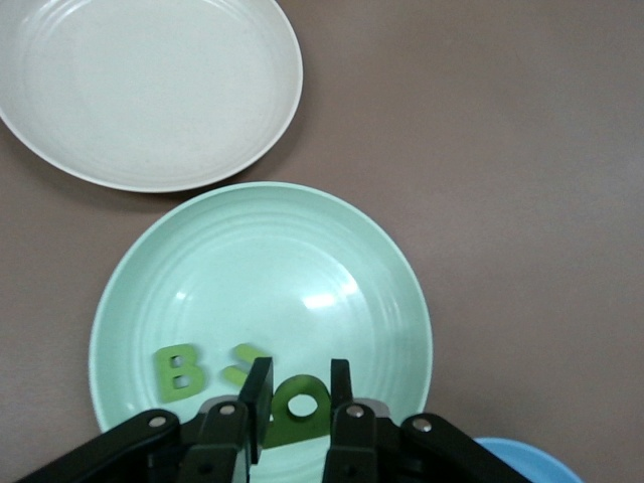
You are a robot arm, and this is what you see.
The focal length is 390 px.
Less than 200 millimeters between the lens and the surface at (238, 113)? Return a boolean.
False
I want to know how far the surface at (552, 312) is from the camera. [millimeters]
304 millimeters
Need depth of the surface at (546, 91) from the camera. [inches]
14.3 inches
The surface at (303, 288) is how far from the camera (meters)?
0.260 meters
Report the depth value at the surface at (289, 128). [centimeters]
29.2 centimeters
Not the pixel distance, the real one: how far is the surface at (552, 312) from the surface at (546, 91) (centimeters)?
20.8 centimeters
